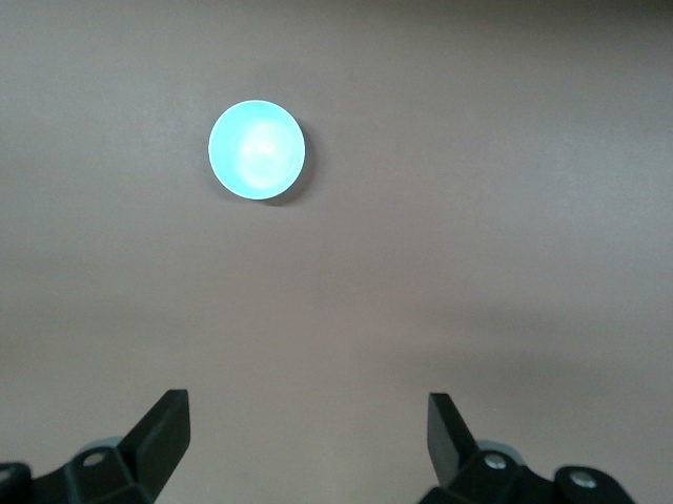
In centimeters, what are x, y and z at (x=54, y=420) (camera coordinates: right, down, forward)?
(-42.7, 25.0, 60.3)

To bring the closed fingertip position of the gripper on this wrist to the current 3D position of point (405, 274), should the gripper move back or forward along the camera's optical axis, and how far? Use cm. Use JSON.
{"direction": "forward", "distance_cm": 39.1}

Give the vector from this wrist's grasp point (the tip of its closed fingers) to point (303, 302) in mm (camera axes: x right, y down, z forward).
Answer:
(-39, 9, 402)

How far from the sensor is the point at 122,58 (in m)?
0.530

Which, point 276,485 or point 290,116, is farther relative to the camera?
point 276,485

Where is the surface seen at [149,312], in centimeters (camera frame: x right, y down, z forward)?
(-26.9, 8.4, 57.5)

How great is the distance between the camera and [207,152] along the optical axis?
54.3cm

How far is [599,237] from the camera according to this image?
0.539 metres

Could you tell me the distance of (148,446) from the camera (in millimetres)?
117

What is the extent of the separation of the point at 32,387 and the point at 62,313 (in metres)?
0.128

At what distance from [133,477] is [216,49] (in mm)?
539

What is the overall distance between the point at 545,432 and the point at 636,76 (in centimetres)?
49.1

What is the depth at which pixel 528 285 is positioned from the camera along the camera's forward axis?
550mm

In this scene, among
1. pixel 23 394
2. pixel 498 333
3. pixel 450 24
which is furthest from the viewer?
pixel 23 394

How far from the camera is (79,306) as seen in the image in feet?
1.895

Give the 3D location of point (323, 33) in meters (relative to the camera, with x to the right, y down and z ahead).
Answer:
(-0.020, -0.283, 0.517)

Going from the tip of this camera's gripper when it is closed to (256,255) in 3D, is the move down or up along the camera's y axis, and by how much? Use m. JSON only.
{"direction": "up", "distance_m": 0.057}

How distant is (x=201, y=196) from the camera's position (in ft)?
1.809

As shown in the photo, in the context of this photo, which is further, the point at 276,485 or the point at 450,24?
the point at 276,485

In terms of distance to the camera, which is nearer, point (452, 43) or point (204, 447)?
point (452, 43)

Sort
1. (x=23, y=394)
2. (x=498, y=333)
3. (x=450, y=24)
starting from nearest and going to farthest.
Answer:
1. (x=450, y=24)
2. (x=498, y=333)
3. (x=23, y=394)

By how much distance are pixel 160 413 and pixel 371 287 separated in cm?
44.1

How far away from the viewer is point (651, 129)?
51.9cm

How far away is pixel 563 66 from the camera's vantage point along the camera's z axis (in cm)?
51.2

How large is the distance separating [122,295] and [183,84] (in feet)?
0.996

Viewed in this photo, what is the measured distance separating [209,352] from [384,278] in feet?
0.885

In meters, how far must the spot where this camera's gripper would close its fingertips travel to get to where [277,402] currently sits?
0.458
